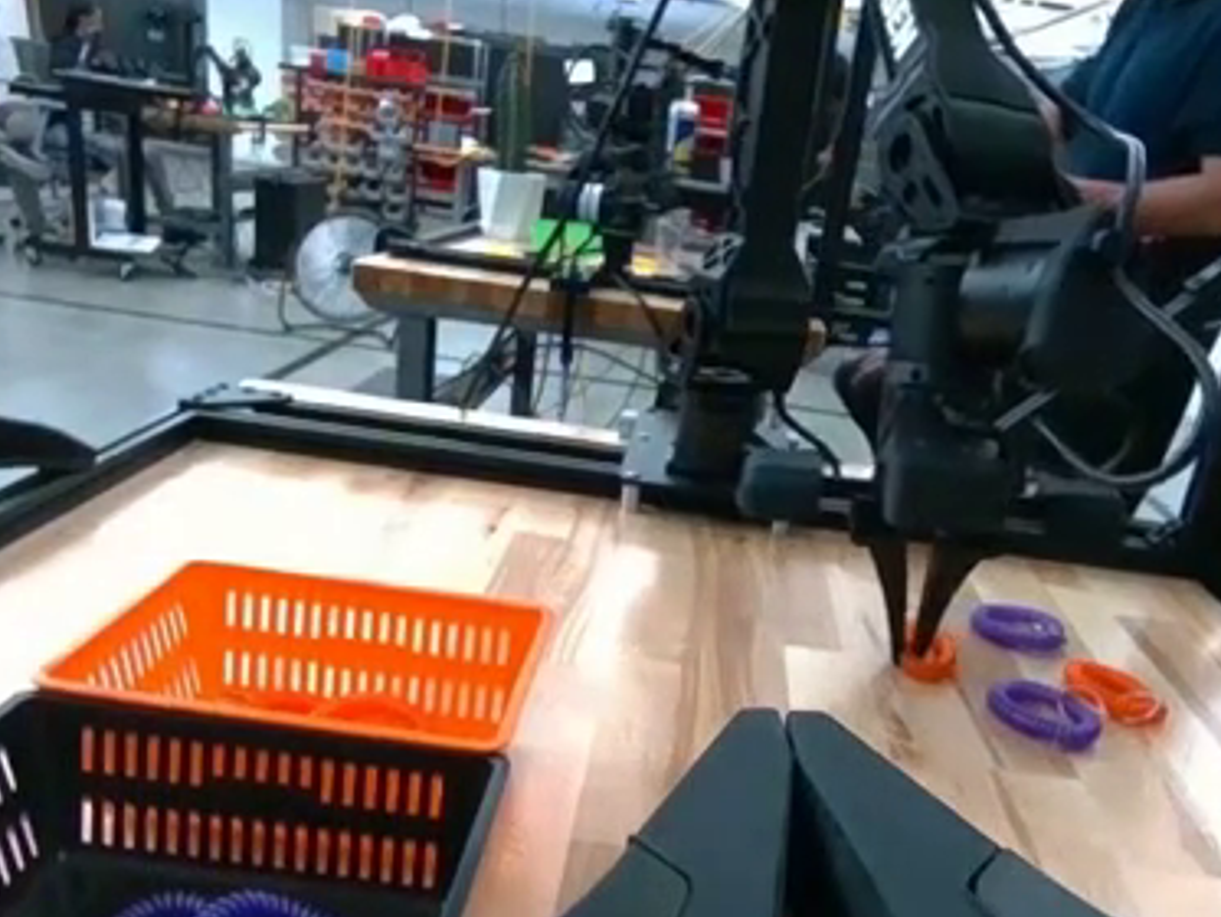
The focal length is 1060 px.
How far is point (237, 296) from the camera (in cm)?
378.0
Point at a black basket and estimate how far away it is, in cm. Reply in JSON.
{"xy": [93, 804], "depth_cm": 34.3}
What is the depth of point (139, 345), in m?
3.341
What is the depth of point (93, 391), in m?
2.883
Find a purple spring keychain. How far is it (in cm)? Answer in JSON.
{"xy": [1039, 709], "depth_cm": 54.3}
